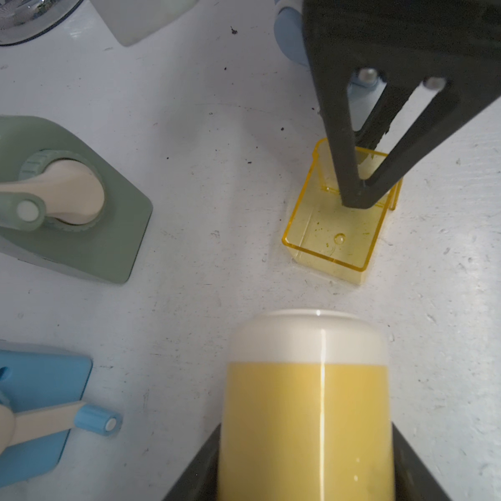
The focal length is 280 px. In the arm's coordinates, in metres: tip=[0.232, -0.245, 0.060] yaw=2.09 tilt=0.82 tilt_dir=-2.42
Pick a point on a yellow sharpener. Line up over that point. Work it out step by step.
Yellow sharpener: at (308, 373)
Where the gripper would land: (291, 426)
Gap right in the picture ≈ 0.011 m
Gap up in the picture ≈ 0.017 m
Picture right, in the arm's axes = (cos(yaw), sin(yaw)) = (cos(2.09), sin(2.09)) = (-0.496, 0.868)
Picture up, in the arm's axes = (-sin(yaw), cos(yaw)) = (-0.868, -0.496)
Move = gap right * picture right + gap up * picture up = 0.011 * (-0.496, 0.868) + 0.017 * (-0.868, -0.496) = (-0.020, 0.001) m
Target = tip + move = (0.232, -0.245) + (-0.020, 0.001) = (0.212, -0.244) m
Length of the move = sqrt((-0.020)^2 + 0.001^2) = 0.02002 m
Lined up before the move (within 0.02 m)? 0.02002 >= 0.02, so no
